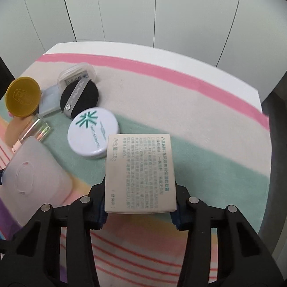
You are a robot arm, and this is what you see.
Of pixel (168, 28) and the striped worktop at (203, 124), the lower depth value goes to the striped worktop at (203, 124).
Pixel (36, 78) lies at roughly 19 cm from the camera.
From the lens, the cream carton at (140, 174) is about 8 cm away.
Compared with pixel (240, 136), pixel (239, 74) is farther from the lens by 49 cm.
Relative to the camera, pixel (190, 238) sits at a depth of 5 cm.
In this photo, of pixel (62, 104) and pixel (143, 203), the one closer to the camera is pixel (143, 203).
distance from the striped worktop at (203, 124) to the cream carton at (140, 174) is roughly 11 cm
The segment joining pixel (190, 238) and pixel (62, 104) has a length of 18 cm.
